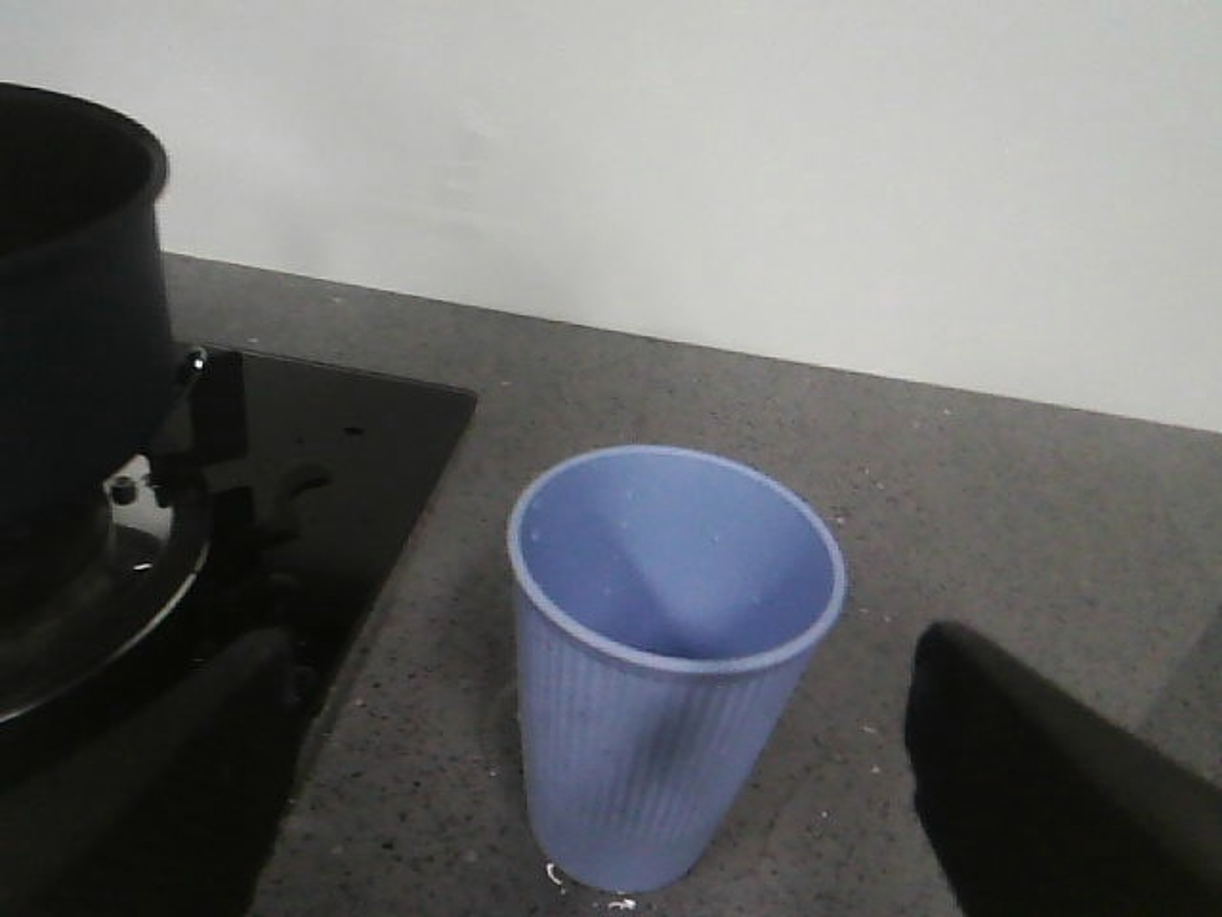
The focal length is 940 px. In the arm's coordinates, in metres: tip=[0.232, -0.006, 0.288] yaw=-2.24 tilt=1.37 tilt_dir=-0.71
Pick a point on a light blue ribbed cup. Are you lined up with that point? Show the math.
Light blue ribbed cup: at (680, 583)
Going straight down, the gripper lands: below the picture
Error right in the picture ≈ 0.034 m
Error up in the picture ≈ 0.126 m
Picture right, in the arm's axes = (cos(yaw), sin(yaw)) = (cos(-2.24), sin(-2.24)) = (-0.620, -0.784)
Picture up, in the arm's axes = (-sin(yaw), cos(yaw)) = (0.784, -0.620)
Move = error right × picture right + error up × picture up = 0.034 × (-0.620, -0.784) + 0.126 × (0.784, -0.620) = (0.078, -0.105) m
Goal = tip + move = (0.232, -0.006) + (0.078, -0.105) = (0.310, -0.111) m
Length of the move = √(0.078² + (-0.105)²) = 0.131 m
Lined up (within 0.02 m)? 0.131 ≥ 0.02, so no
